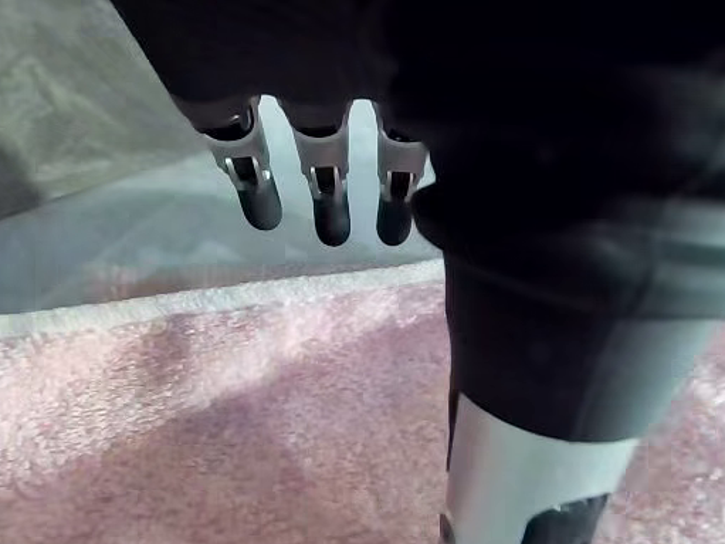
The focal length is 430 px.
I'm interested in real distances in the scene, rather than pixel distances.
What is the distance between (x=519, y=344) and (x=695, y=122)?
0.032 meters

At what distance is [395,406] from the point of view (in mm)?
138

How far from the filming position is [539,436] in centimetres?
5.8

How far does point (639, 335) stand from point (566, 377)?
1.0 centimetres

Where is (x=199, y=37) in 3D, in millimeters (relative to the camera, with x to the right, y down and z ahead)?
(-27, -39, 79)

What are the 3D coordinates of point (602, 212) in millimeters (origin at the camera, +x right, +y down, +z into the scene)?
(29, -7, 49)

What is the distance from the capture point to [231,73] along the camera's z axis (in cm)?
8.6

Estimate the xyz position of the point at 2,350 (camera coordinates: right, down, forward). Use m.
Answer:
(-0.170, 0.038, 0.223)

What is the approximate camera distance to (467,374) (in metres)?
0.063

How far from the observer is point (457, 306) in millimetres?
62

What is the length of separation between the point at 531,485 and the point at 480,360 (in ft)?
0.069

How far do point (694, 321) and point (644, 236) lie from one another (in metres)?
0.013

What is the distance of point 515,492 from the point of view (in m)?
0.062

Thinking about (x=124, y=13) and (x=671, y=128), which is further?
(x=124, y=13)

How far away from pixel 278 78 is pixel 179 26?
17mm

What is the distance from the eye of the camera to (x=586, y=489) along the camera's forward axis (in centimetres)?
5.9

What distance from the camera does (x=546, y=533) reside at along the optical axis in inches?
2.46

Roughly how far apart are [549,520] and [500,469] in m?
0.011

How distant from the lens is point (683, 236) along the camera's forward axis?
0.048 metres

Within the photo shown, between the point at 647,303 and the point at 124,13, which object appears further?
the point at 124,13
